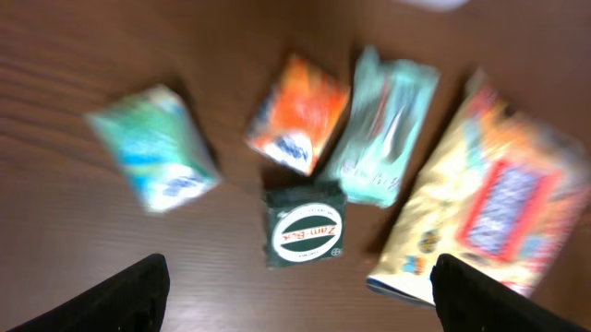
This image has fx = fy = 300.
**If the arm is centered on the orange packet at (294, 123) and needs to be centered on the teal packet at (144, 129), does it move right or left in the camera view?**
left

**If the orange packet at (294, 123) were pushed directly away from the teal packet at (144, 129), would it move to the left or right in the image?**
right

